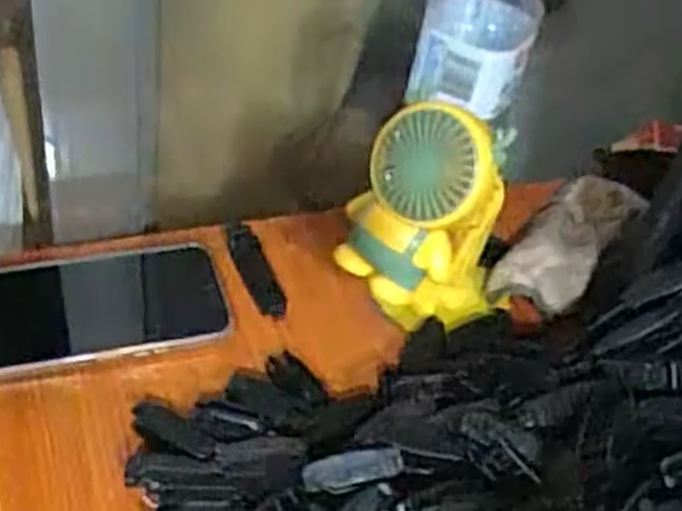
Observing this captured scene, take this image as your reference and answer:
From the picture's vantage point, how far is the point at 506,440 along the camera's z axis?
0.44 meters

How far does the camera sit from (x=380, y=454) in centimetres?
43.5

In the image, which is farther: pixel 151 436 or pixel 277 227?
pixel 277 227

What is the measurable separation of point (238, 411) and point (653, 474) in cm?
20.4

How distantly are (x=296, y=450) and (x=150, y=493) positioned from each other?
0.08 m

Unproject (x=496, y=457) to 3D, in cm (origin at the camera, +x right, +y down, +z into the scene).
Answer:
(7.3, 9.6, 43.0)

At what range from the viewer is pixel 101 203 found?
0.59 meters

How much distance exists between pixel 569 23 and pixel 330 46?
497 mm

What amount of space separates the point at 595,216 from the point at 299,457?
28.4 cm

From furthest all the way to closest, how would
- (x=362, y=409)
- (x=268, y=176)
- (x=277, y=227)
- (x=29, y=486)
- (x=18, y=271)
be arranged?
(x=268, y=176) > (x=277, y=227) > (x=18, y=271) > (x=362, y=409) > (x=29, y=486)

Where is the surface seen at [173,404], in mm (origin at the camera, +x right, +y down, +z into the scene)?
(-93, 82, 488)

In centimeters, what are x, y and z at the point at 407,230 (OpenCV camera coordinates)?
(3.5, -1.3, 48.3)

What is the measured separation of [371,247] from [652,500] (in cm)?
18.5

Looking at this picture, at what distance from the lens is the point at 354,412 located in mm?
478

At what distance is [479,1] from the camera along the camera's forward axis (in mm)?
576

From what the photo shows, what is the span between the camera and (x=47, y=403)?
0.48 metres

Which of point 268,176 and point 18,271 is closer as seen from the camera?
point 18,271

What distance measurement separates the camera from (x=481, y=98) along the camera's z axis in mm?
552

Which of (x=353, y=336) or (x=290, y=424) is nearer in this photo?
(x=290, y=424)

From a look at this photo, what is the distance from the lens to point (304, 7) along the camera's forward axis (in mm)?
828

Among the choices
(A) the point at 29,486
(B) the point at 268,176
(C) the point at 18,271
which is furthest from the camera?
(B) the point at 268,176

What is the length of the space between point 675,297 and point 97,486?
311 millimetres

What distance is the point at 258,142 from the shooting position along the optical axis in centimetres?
95.5
